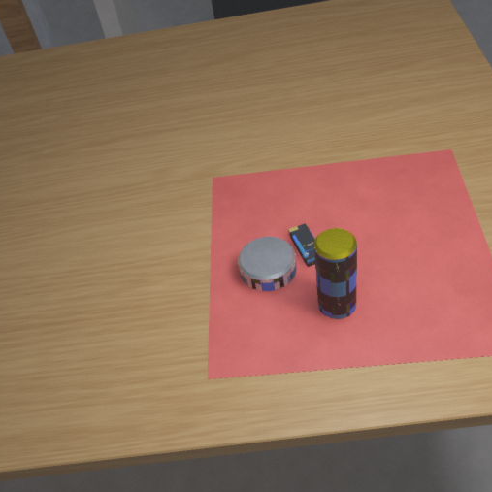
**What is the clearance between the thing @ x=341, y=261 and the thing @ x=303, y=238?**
~0.056 meters

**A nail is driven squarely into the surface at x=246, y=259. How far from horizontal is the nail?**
~89°

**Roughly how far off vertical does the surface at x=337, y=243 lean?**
~90°

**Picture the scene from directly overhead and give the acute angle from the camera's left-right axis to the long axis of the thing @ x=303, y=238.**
~71°

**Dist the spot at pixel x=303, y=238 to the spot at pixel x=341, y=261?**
~0.190 meters

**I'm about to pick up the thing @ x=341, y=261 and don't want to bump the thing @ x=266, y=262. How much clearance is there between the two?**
~0.052 meters

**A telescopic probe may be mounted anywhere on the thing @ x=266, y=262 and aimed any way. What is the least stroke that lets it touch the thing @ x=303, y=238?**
~0.013 meters

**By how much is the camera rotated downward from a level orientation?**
~47°

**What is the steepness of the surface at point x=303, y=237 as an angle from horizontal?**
~0°

